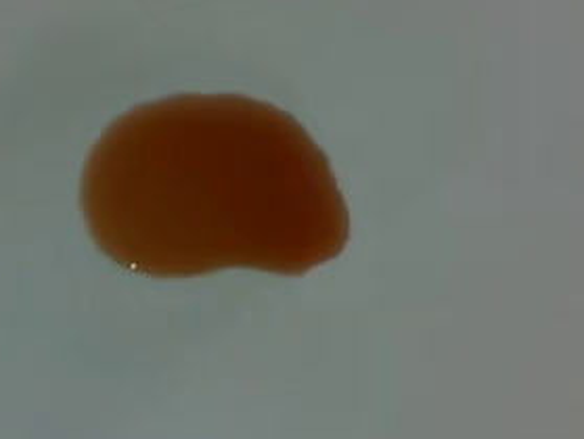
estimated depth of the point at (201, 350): 248 mm
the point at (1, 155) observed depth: 262 mm
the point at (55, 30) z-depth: 275 mm
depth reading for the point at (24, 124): 265 mm
